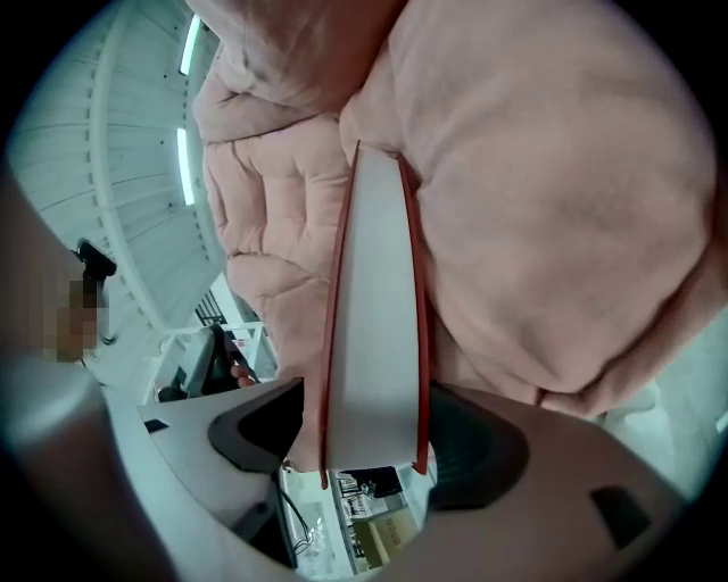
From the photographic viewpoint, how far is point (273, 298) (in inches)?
17.42

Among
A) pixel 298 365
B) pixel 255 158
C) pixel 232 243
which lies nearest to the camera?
pixel 298 365

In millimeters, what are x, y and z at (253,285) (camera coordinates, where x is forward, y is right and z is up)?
(473, -340, 23)

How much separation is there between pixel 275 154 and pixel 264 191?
12.3cm

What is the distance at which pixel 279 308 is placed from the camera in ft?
1.303

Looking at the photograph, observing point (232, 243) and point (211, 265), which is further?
point (211, 265)

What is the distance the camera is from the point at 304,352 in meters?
0.284

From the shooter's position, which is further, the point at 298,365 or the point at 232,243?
the point at 232,243

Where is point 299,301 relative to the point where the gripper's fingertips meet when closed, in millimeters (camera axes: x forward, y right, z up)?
(279, -143, 33)

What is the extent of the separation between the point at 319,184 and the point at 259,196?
0.210 m

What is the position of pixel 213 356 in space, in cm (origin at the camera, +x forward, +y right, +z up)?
(14.1, -16.0, -6.7)

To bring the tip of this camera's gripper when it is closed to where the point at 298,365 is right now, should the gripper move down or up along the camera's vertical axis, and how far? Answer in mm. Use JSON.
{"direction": "down", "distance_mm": 69}

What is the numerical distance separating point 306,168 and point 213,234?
4.075 metres

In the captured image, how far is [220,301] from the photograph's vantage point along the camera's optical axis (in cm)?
344.6

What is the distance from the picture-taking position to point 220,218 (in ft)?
1.372

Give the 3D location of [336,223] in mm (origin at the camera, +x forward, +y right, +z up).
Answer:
(352, -61, 151)

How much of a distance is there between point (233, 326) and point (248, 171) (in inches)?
51.04

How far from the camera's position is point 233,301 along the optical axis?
353.2cm

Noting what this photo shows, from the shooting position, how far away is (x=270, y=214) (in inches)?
16.52

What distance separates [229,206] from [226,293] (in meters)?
4.112

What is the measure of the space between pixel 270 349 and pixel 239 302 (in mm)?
3405

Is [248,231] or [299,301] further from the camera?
[248,231]

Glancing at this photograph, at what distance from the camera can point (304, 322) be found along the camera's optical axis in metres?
0.333

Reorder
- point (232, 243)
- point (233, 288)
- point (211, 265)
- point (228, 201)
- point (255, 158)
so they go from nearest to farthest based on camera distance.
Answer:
1. point (255, 158)
2. point (228, 201)
3. point (232, 243)
4. point (233, 288)
5. point (211, 265)

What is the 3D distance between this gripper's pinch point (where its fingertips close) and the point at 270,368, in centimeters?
150.2

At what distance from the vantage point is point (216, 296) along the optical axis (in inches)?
131.82
